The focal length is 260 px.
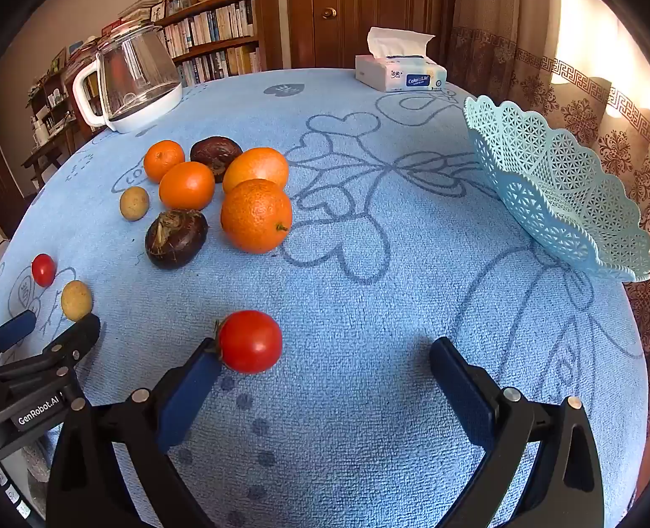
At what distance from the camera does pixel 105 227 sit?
6.43 inches

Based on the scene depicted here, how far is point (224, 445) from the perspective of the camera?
8.1 cm

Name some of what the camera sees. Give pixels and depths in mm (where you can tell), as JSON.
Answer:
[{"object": "red tomato", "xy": [249, 341], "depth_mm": 92}, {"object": "whole basket", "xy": [557, 191]}]

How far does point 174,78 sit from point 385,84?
1.172ft

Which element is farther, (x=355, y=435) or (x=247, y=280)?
(x=247, y=280)

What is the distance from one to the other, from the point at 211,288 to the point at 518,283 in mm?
180

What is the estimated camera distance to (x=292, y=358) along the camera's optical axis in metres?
0.11

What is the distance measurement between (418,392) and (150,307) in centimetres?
14.5

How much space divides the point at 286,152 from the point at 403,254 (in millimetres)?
134

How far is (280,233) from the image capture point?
131 mm

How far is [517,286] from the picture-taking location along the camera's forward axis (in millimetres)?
124

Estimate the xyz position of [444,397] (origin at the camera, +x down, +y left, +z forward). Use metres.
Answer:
(0.058, -0.053, 0.093)

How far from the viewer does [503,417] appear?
0.05 m

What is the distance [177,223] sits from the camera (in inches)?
5.11

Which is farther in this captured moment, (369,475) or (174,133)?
(174,133)

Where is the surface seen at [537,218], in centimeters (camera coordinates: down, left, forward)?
(-2.6, -11.8, 10.5)

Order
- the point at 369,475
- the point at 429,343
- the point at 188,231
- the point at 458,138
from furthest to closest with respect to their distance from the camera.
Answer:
the point at 458,138 > the point at 188,231 > the point at 429,343 > the point at 369,475

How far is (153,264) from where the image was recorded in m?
0.14
